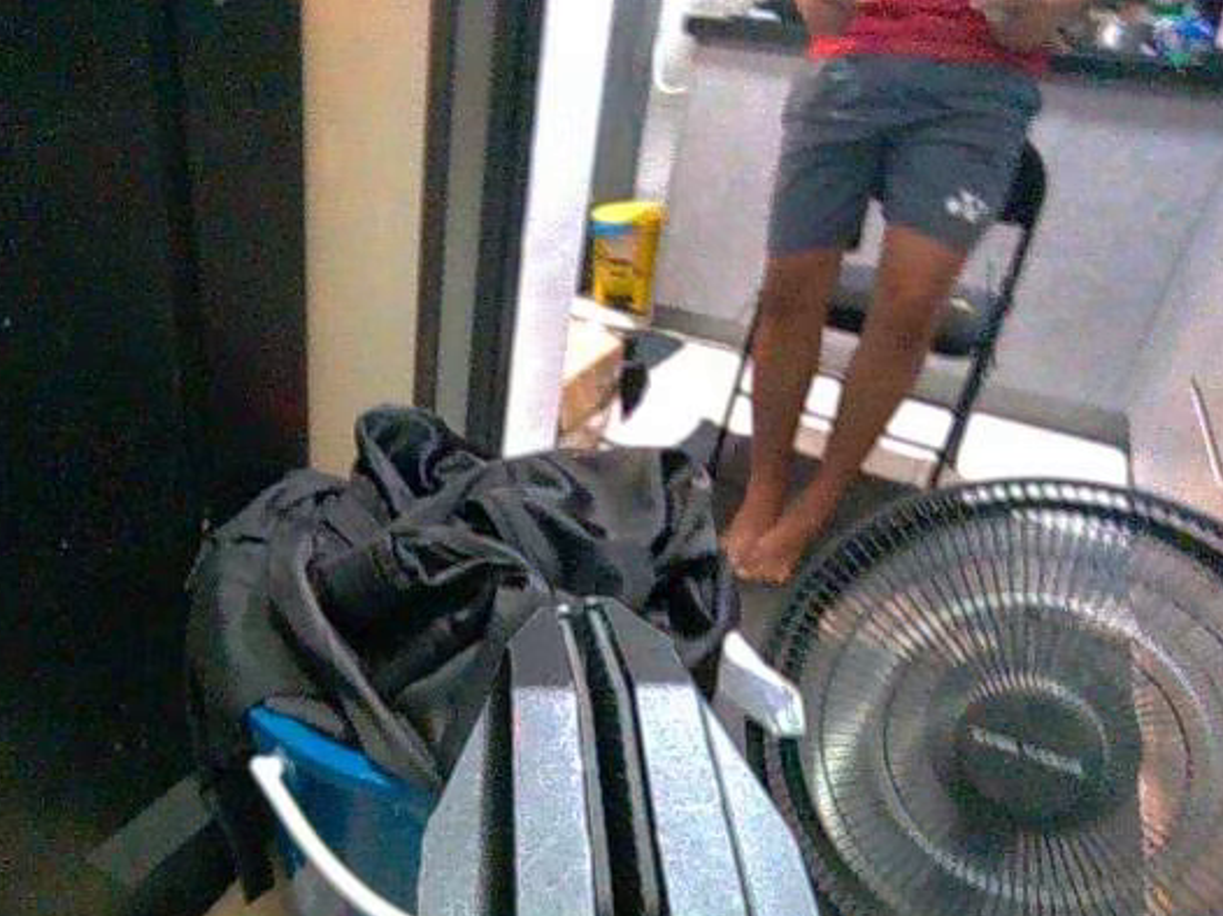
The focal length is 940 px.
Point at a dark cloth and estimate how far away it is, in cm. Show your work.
Pixel: (356, 605)
Edge pixels: (191, 592), (735, 609)
Size in the image = √((735 - 191)² + (609 - 592)²) = 544 px
Real size ≈ 31.4 cm
Depth = focal length · real size / size in the image = 940 · 31.4 / 544 = 54.3 cm
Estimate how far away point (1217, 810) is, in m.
0.510
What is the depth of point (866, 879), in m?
0.582
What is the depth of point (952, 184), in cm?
131.5
